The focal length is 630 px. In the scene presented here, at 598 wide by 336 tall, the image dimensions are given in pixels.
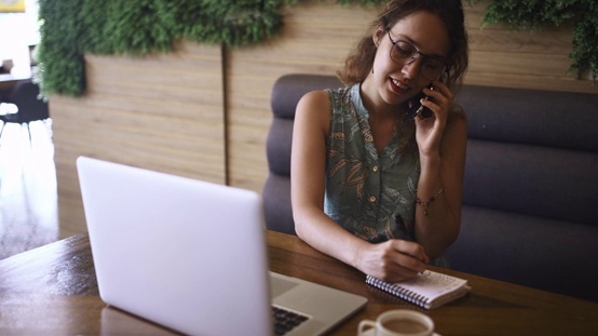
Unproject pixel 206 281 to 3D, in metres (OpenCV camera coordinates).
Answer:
(-0.14, 0.17, 0.97)

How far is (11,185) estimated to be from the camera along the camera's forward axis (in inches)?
215

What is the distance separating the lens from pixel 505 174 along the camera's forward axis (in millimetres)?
2203

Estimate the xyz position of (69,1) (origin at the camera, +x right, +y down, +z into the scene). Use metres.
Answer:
(-1.27, -0.92, 3.52)

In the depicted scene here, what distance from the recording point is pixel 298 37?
2.91 m

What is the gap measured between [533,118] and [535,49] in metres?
0.35

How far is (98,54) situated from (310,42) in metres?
1.37

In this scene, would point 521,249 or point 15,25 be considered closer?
point 521,249

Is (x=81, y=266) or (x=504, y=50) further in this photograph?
(x=504, y=50)

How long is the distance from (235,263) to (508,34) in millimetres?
1844

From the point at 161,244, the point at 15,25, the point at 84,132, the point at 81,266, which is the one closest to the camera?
the point at 161,244

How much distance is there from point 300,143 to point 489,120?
0.87m

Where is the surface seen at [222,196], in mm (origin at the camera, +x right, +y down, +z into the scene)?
(-108, 40, 899)

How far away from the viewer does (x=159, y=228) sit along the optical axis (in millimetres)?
1006

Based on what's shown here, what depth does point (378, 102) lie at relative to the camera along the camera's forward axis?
71.8 inches

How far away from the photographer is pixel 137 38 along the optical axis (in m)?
3.30

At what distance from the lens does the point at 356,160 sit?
179 cm

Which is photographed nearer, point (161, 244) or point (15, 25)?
point (161, 244)

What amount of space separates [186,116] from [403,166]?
5.93ft

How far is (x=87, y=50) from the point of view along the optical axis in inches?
141

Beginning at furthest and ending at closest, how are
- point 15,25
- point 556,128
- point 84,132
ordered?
point 15,25 → point 84,132 → point 556,128

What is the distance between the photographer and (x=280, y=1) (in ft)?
9.39

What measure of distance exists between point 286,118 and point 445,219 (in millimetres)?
1113
